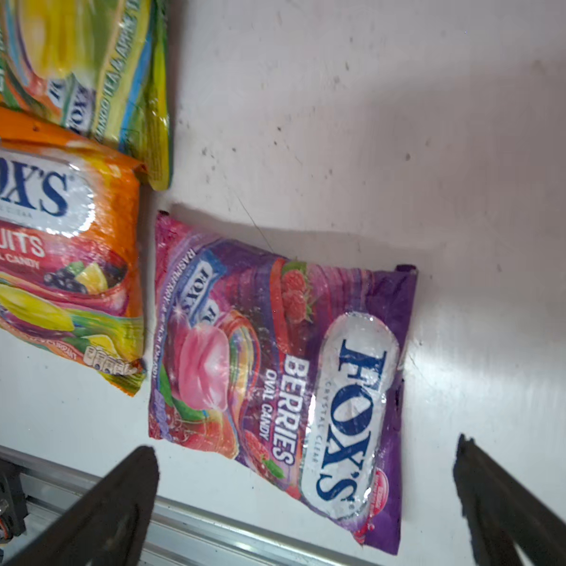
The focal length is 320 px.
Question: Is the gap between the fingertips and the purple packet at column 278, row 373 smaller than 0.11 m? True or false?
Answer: true

